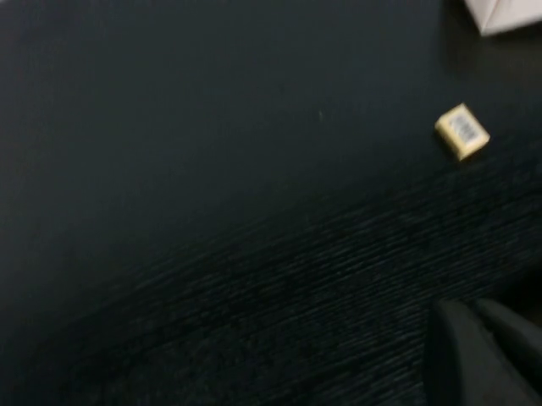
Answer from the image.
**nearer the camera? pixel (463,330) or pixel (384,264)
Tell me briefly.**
Pixel (463,330), I think.

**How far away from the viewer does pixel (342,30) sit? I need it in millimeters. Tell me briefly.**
Roughly 406 mm from the viewpoint.

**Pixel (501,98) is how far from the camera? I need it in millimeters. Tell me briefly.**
Roughly 386 mm from the viewpoint.

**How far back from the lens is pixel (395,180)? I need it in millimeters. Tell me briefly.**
367 mm, roughly.

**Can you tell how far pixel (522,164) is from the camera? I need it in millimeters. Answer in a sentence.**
The camera is 370 mm from pixel (522,164).

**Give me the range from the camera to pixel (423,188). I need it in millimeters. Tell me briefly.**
365 mm from the camera.

